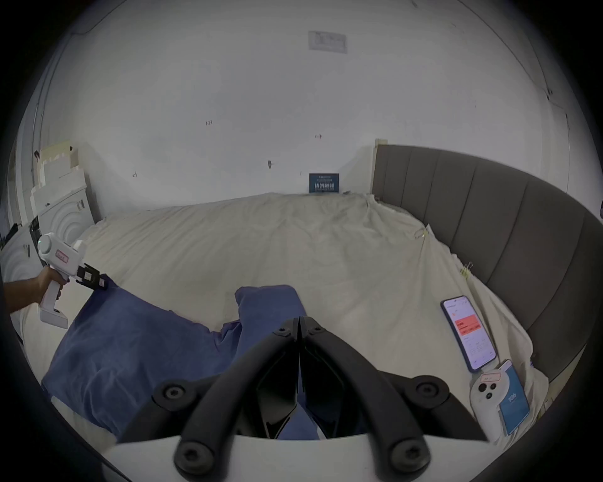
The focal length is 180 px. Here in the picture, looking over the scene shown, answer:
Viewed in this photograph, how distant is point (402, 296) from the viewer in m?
0.302

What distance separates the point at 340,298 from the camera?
12.42 inches

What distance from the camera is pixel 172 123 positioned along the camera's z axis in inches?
28.28

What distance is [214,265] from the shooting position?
0.404 metres

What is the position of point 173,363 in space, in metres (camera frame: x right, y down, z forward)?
(-0.199, 0.190, 0.186)

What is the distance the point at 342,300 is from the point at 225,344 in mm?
213

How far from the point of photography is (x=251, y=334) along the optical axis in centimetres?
22.3

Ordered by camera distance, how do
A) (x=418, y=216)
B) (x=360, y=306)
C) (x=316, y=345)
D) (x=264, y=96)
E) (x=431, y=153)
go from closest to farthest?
(x=316, y=345) → (x=360, y=306) → (x=431, y=153) → (x=418, y=216) → (x=264, y=96)

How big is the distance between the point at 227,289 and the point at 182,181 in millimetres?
935

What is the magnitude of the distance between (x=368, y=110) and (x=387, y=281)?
97.6cm

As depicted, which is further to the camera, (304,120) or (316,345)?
(304,120)

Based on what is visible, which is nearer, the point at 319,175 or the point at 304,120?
the point at 304,120

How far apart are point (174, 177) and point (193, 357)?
1094mm

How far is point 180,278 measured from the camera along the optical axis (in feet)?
1.180

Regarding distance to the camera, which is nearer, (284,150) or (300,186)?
(284,150)

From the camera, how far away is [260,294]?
0.290 m

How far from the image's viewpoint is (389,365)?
199mm

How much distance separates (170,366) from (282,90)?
1.141m

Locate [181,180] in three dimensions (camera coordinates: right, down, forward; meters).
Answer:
(-0.745, -0.379, 0.899)

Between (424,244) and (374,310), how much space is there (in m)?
0.282

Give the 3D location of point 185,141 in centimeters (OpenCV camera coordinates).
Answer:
(-68.1, -58.3, 79.3)

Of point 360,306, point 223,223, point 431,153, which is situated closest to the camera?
point 360,306

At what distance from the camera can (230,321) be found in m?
0.276
